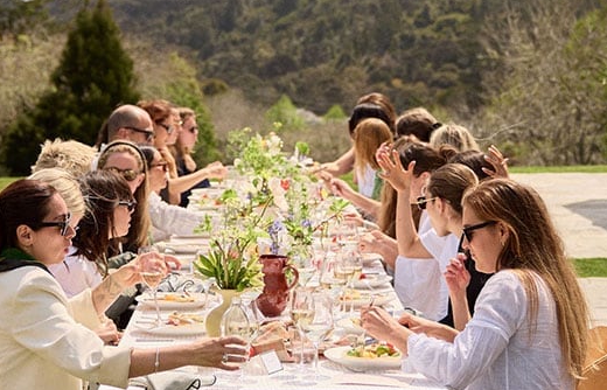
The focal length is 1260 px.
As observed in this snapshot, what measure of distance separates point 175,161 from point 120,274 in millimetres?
5626

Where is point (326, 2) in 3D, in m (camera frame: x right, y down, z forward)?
(0.90, -7.64, 50.19)

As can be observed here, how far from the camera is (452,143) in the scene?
620 centimetres

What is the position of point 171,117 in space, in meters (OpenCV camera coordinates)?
(-0.95, -0.56, 9.02)

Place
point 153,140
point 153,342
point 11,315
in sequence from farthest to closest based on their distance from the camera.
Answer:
1. point 153,140
2. point 153,342
3. point 11,315

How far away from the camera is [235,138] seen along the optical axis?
8436 millimetres

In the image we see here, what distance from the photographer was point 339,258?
14.7ft

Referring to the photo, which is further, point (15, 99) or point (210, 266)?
point (15, 99)

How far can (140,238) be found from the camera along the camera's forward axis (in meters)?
6.21

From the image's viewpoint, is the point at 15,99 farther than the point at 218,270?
Yes

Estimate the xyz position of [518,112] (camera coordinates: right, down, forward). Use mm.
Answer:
(5045, -1929, 29668)

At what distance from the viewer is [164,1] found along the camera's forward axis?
5108 cm

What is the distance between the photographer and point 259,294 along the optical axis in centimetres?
422

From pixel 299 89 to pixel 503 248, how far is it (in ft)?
136

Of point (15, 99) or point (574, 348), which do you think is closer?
point (574, 348)

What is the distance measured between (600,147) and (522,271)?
85.2 feet

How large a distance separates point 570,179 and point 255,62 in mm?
28290

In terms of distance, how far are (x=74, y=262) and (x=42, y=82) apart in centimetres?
2457

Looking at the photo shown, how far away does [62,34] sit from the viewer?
34.6m

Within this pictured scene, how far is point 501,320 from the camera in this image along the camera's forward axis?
331cm

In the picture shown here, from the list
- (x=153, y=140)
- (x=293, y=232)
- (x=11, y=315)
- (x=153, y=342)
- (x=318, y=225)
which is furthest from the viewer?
(x=153, y=140)

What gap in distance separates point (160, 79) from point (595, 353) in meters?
29.8

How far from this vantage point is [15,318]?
3.28 m
